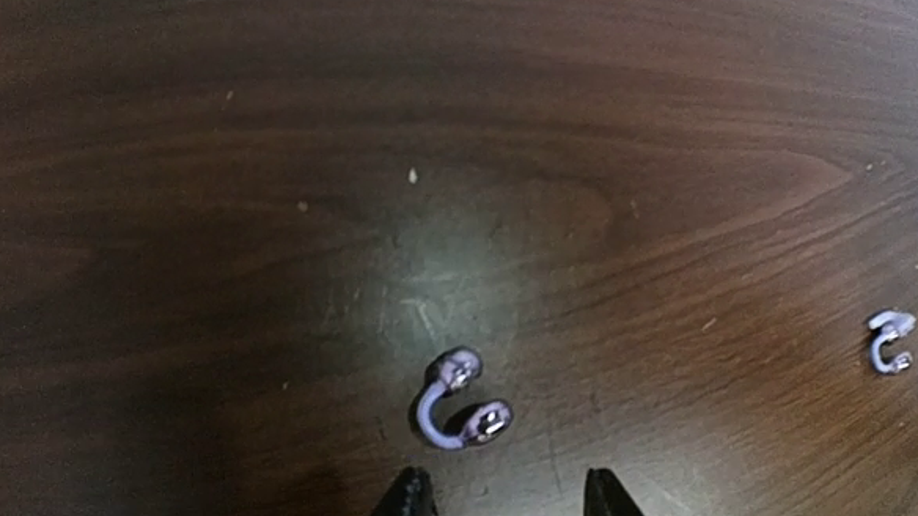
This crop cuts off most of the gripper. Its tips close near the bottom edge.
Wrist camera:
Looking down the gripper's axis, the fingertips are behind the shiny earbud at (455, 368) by 6.0 cm.
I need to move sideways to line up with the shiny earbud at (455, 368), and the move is 1.6 cm left.
